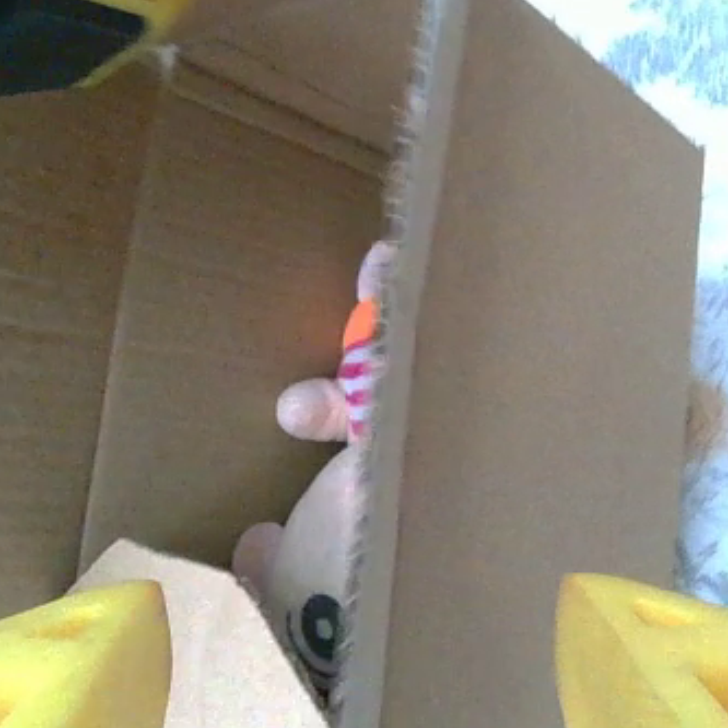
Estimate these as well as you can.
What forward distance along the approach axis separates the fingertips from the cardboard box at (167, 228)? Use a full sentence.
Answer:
The forward offset of the cardboard box at (167, 228) from the gripper's fingertips along the approach axis is 21.3 centimetres.
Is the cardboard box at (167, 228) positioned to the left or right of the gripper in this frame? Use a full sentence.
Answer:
With respect to the fingers, the cardboard box at (167, 228) is located on the left.
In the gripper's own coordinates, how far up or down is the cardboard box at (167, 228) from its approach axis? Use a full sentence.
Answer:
The up/down offset of the cardboard box at (167, 228) from the tool axis, in the gripper's frame, is 3.5 centimetres down.
